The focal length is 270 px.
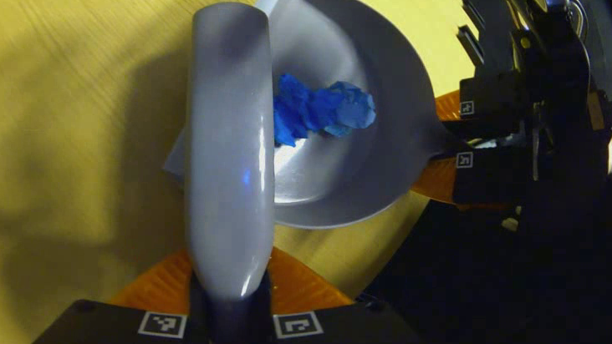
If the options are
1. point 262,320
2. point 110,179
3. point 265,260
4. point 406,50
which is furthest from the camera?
point 406,50

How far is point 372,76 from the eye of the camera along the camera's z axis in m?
0.224

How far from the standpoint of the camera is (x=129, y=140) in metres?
0.146

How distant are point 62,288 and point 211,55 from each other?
0.715 ft

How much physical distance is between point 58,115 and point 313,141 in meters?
0.189

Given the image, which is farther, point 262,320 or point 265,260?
point 265,260

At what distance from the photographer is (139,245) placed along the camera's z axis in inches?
6.06

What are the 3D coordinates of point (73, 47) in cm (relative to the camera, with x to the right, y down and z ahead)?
(-15.9, -9.6, 11.4)

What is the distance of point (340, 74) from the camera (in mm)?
212

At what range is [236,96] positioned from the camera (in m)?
0.099

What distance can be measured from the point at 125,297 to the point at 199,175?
63 millimetres

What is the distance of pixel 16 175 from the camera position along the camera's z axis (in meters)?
0.102

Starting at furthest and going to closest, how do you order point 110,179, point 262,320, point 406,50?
1. point 406,50
2. point 110,179
3. point 262,320

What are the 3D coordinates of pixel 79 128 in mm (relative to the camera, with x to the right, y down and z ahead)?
(-147, -27, 126)

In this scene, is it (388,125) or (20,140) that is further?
(388,125)

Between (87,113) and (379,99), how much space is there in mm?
237

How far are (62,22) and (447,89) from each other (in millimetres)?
391

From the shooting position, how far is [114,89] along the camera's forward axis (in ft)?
0.451

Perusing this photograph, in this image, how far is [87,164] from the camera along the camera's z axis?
5.21 inches

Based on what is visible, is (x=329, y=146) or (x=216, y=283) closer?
(x=216, y=283)

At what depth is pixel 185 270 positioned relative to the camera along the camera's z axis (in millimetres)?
103

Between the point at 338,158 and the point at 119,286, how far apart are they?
0.205 meters

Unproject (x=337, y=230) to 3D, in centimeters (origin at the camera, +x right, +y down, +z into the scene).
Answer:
(3.1, 6.1, 24.3)
